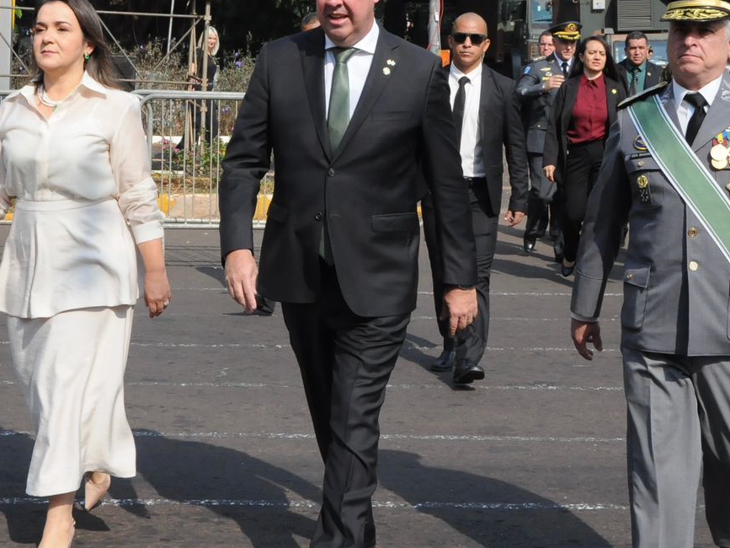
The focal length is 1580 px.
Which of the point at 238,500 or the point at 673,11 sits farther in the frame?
the point at 238,500

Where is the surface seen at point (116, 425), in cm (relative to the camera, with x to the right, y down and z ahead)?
(-85, 52, 541)

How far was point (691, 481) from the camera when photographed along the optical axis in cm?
456

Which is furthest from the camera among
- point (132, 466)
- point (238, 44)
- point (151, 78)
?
point (238, 44)

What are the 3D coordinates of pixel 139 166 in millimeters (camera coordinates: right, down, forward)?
(-765, -364, 5348)

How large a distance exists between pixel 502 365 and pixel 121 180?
3.93m

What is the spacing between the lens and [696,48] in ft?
15.1

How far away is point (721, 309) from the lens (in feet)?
15.0

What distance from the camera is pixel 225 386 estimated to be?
809cm

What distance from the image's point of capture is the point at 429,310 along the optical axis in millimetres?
10615

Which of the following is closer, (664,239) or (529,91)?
(664,239)

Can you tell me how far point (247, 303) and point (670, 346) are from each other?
128cm

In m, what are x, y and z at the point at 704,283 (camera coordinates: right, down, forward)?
(0.98, 0.03, 4.56)

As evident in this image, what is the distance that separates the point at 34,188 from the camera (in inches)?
206

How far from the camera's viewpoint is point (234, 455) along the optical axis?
6726mm

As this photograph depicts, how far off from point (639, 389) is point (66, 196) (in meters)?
1.98

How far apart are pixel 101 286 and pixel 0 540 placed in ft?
3.29

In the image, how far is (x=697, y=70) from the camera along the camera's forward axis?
15.2 ft

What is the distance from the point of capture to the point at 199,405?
765 centimetres

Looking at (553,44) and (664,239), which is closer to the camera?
(664,239)

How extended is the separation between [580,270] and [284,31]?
33442mm

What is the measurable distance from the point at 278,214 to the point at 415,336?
15.6ft

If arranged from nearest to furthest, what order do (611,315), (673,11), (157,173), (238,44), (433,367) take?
(673,11) < (433,367) < (611,315) < (157,173) < (238,44)
